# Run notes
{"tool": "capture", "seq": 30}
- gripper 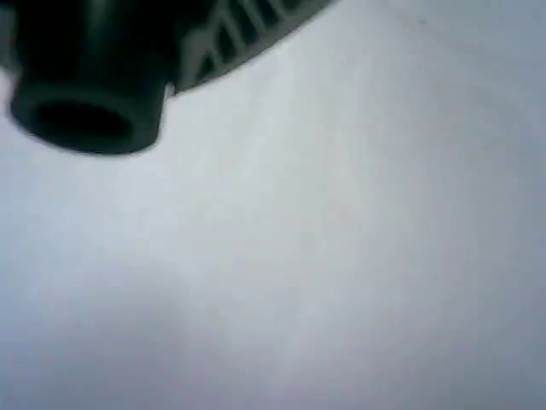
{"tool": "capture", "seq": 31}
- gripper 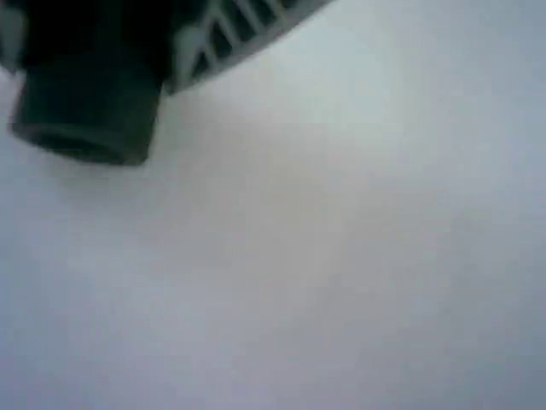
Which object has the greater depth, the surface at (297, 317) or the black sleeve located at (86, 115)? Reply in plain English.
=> Between the surface at (297, 317) and the black sleeve located at (86, 115), the one lying at greater depth is the surface at (297, 317).
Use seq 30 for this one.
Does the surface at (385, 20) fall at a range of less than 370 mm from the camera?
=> yes
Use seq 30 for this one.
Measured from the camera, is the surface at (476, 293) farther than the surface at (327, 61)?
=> yes
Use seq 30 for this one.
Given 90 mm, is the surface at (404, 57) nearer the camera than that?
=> no
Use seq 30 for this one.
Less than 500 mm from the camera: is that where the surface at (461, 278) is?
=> yes
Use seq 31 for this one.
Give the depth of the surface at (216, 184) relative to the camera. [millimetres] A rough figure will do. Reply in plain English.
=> The estimated depth of the surface at (216, 184) from the camera is 147 mm.
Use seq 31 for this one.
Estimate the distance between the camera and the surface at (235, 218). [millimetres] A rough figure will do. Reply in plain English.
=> The z-distance from the camera to the surface at (235, 218) is 151 mm.
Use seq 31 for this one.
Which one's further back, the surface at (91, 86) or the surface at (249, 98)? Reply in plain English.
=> Measured from the camera, the farther of the surface at (91, 86) and the surface at (249, 98) is the surface at (249, 98).
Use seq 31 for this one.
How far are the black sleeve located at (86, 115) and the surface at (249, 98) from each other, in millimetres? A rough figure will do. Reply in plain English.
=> Between the black sleeve located at (86, 115) and the surface at (249, 98), the distance is 68 mm.
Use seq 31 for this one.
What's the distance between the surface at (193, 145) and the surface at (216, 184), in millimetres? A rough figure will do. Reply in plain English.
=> A straight line from the surface at (193, 145) to the surface at (216, 184) would be 17 mm long.
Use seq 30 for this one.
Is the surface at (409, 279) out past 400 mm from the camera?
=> no
